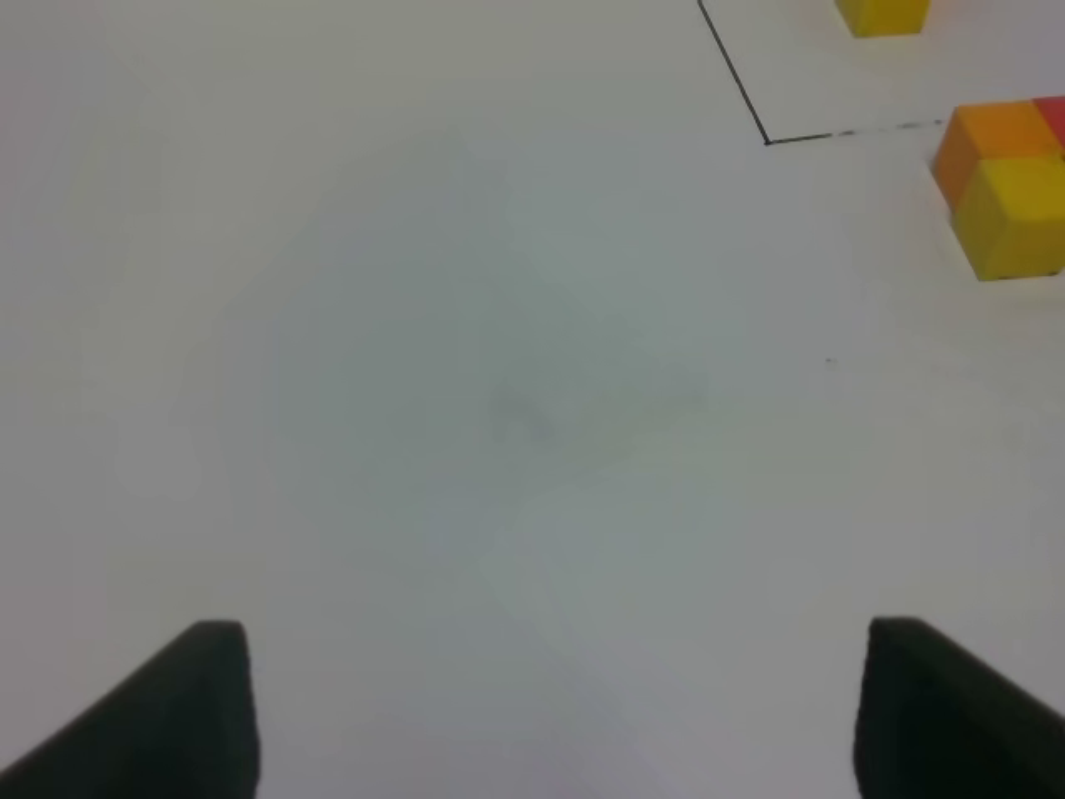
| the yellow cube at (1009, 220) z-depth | 17.6 inches |
